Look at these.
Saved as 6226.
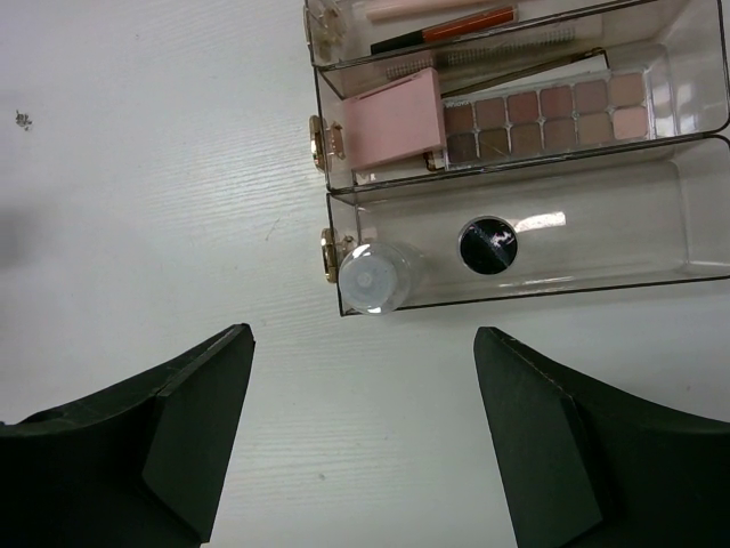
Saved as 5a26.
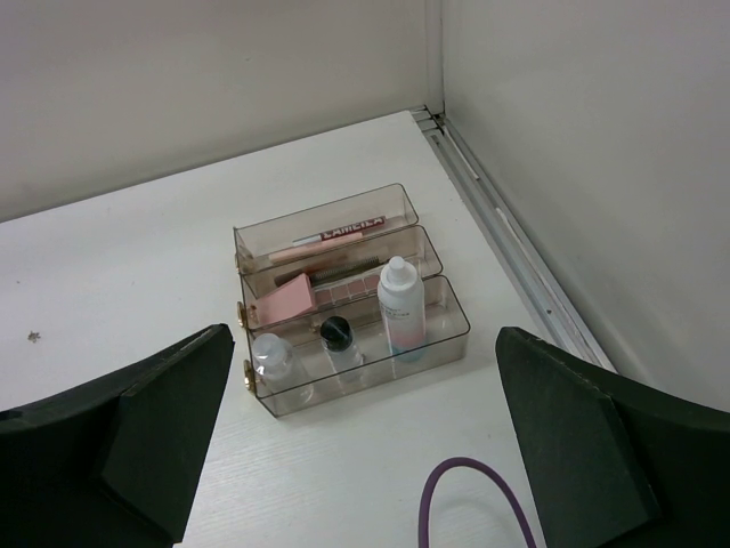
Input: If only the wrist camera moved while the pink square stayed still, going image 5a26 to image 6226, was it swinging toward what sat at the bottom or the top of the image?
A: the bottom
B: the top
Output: A: the bottom
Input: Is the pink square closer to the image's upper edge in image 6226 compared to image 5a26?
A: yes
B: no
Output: A: yes
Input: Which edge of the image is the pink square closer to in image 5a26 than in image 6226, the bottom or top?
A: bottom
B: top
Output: A: bottom
